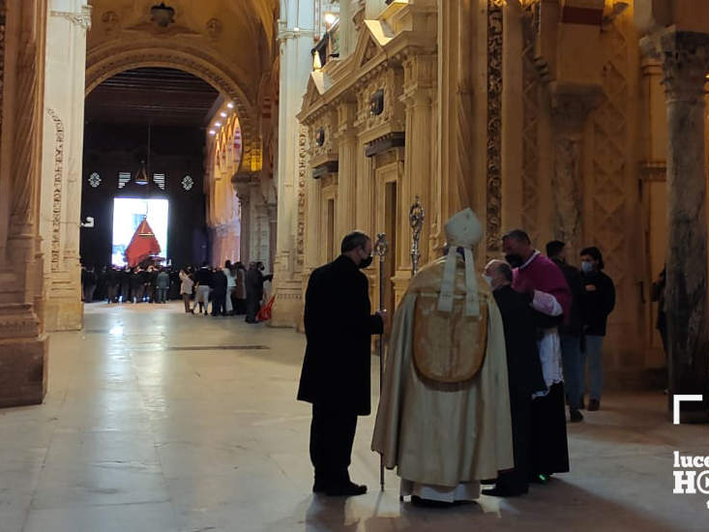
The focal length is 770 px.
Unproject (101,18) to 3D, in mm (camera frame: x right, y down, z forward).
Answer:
(-8120, -7921, 24204)

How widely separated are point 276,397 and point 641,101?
582 centimetres

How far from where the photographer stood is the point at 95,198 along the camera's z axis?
3925cm

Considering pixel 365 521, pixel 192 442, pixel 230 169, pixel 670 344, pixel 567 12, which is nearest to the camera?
pixel 365 521

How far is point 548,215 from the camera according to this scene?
944cm

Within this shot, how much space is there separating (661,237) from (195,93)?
2888 cm

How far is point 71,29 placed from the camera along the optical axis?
17596mm

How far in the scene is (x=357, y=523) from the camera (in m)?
4.05

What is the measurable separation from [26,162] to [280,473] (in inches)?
179

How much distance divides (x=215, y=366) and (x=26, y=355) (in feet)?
11.8

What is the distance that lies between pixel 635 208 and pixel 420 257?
9.45ft

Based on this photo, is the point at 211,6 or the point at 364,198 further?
the point at 211,6

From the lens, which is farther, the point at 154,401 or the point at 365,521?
the point at 154,401

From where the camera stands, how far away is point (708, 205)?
1020 centimetres

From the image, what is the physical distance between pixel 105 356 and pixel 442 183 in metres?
5.70

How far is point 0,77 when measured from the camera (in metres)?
7.41

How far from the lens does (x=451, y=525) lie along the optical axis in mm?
4044

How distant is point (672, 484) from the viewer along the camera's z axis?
500 centimetres

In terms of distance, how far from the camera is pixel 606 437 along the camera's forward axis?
6.49 metres

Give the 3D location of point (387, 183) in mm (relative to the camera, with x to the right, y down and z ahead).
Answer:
(572, -1450, 13480)

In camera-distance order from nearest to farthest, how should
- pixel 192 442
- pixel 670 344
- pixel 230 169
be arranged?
pixel 192 442 < pixel 670 344 < pixel 230 169

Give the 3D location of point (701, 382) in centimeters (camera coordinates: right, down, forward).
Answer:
(331, 111, 749)

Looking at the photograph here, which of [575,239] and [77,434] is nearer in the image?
[77,434]
